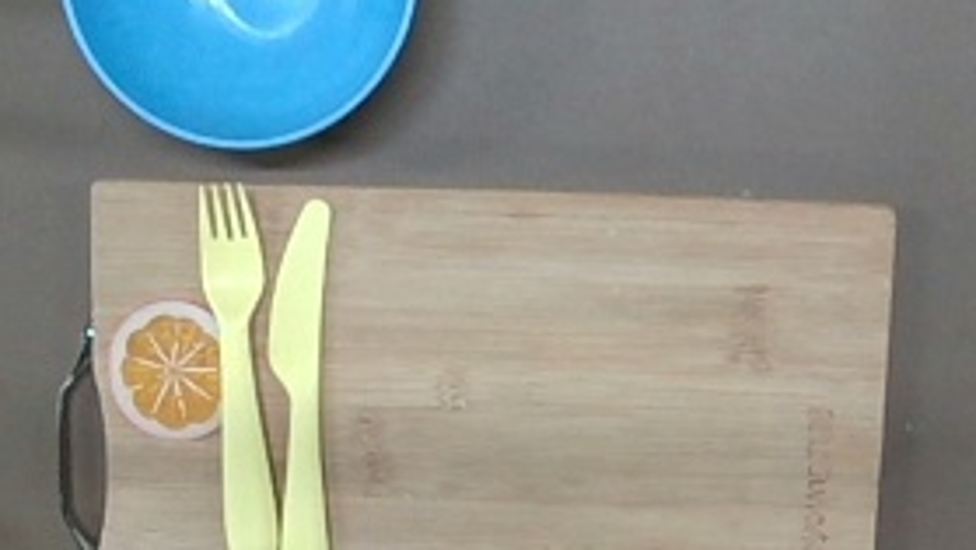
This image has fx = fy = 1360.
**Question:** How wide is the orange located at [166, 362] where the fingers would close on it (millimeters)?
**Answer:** 46 mm.

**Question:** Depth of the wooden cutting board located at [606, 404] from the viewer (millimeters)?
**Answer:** 561 mm.

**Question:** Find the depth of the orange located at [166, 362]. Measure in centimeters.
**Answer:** 56.0 cm.

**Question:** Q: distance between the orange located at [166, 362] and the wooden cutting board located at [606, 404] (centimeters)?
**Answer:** 18.3 cm.

